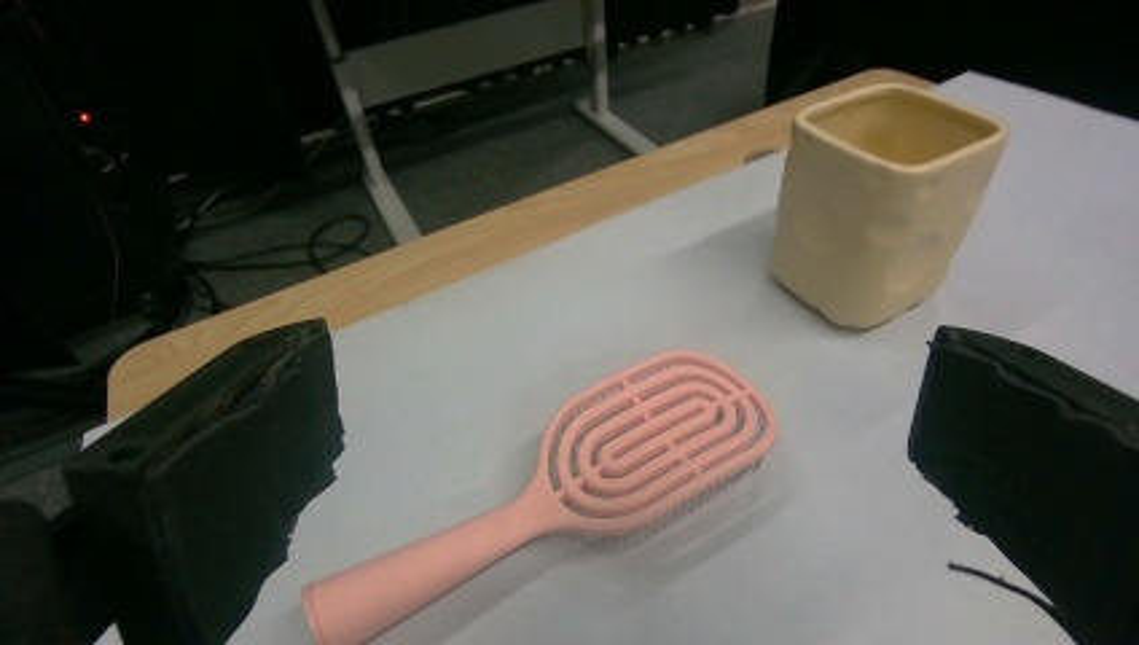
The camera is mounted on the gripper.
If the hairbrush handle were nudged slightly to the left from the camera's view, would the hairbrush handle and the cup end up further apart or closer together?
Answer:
further apart
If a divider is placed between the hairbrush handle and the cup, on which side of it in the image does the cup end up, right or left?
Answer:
right
